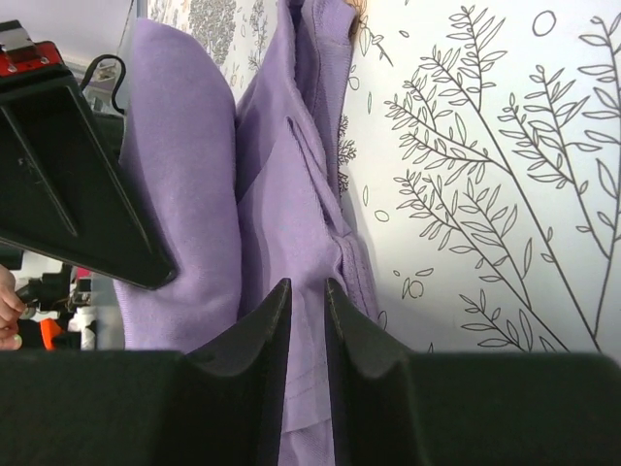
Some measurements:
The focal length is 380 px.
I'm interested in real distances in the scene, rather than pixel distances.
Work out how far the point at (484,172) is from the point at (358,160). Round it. 2 inches
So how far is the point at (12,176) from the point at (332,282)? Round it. 5 inches
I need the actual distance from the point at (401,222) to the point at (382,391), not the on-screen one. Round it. 4 inches
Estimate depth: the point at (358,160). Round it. 6 inches
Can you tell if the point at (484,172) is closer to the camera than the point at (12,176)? Yes
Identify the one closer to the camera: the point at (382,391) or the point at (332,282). The point at (382,391)
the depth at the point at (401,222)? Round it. 5 inches
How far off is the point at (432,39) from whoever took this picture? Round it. 5 inches
